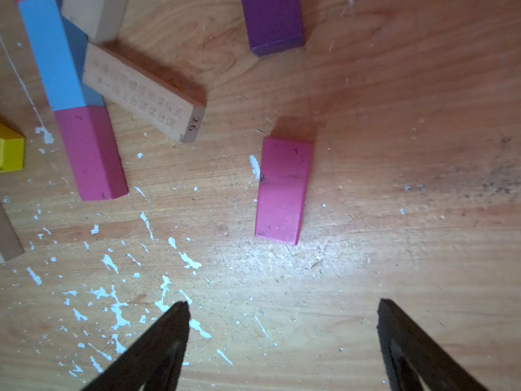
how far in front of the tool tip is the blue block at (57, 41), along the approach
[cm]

Approx. 9.9 centimetres.

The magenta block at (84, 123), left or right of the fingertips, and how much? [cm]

Left by 13.6 centimetres.

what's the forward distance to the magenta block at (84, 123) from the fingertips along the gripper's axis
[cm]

Approx. 8.9 centimetres.

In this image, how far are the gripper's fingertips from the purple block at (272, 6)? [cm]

Approx. 13.5 centimetres.

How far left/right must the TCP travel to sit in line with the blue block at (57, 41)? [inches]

Left by 5.6 inches.

